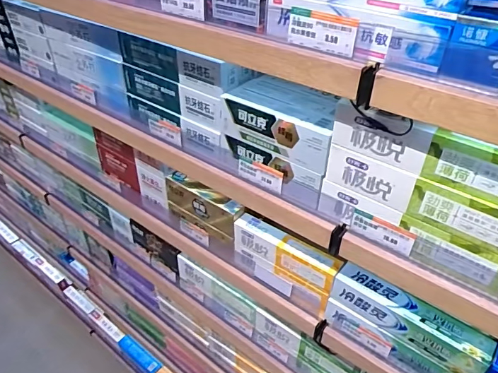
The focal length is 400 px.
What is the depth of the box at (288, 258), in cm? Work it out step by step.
Opposite edges: (234, 235), (331, 284)
True size ≈ 18.8 cm
Size in the image = √((331 − 234)² + (284 − 235)²) = 109 px
Distance = focal length × true size / size in the image = 400 × 18.8 / 109 = 69.0 cm
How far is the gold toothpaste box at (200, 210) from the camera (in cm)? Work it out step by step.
Opposite edges: (165, 177), (239, 217)
True size ≈ 15.9 cm
Size in the image = √((239 − 165)² + (217 − 177)²) = 84 px
Distance = focal length × true size / size in the image = 400 × 15.9 / 84 = 75.7 cm
